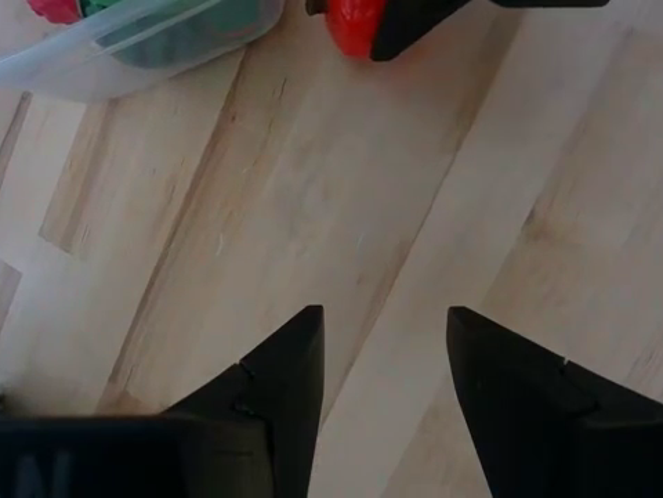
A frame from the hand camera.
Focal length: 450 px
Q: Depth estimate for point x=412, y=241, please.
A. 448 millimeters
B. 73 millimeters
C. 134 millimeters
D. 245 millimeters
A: D
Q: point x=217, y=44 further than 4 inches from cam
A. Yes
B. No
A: A
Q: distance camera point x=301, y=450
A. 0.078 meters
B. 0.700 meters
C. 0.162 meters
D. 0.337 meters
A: A
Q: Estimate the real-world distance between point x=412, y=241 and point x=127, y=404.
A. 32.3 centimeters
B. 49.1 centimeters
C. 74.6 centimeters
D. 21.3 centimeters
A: D
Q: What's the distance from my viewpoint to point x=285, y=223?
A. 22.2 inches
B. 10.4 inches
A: B
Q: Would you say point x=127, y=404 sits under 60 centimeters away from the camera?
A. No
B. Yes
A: B
